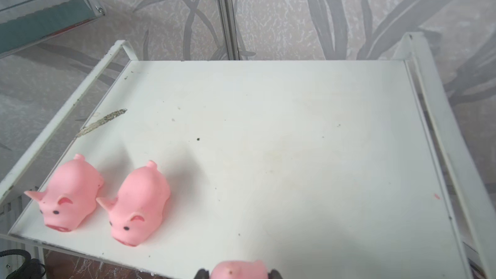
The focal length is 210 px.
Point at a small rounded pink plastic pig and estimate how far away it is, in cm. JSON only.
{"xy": [67, 202], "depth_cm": 13.5}
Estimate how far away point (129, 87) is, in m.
0.23
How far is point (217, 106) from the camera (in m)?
0.19
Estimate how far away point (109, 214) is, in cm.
12.4
